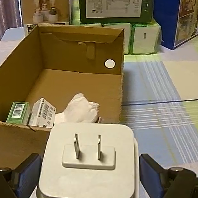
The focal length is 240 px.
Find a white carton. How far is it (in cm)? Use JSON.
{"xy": [42, 116], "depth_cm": 43.6}
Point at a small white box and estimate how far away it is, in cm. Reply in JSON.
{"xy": [45, 3], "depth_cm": 60.9}
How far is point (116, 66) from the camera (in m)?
0.59
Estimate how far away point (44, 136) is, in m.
0.29
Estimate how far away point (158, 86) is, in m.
0.58
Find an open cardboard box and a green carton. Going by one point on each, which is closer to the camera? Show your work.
Open cardboard box: pixel (20, 130), depth ~ 29.1 cm
Green carton: pixel (18, 113), depth ~ 41.3 cm
Depths: 29.1 < 41.3
Closer: open cardboard box
